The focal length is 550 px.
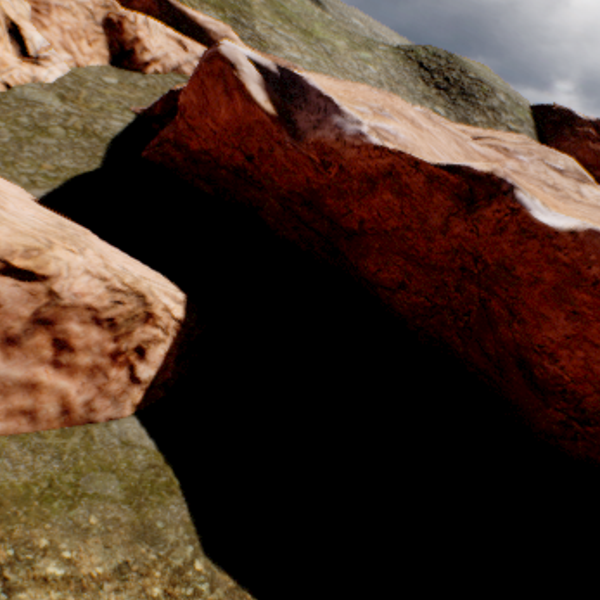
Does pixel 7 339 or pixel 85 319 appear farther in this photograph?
pixel 85 319

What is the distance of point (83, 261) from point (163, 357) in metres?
2.83

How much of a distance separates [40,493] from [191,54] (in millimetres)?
27712

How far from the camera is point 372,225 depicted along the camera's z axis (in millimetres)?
17549

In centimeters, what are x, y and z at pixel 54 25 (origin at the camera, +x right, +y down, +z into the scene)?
(-1110, -1273, 2749)

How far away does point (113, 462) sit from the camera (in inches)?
475

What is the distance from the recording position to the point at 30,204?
15.9 metres

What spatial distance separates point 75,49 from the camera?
2804 cm

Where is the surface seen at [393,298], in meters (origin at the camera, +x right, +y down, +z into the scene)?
(3.29, -0.07, 18.74)

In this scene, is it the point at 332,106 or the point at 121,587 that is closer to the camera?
the point at 121,587

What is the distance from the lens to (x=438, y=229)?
16051 millimetres

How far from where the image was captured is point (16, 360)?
12.3 m

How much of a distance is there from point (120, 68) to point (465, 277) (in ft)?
73.5

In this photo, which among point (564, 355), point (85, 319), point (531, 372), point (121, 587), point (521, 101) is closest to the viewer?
point (121, 587)

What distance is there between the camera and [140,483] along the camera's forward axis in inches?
467

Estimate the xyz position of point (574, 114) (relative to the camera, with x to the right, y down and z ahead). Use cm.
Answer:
(2958, -1990, 5589)

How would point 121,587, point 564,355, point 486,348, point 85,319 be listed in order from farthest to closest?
point 486,348 → point 564,355 → point 85,319 → point 121,587

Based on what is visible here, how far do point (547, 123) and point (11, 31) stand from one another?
5128cm

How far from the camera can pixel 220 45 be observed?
19.3 metres

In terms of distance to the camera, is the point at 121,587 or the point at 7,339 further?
the point at 7,339

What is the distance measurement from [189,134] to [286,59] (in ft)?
73.1

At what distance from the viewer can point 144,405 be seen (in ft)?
44.0

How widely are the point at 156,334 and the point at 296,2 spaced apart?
188 feet
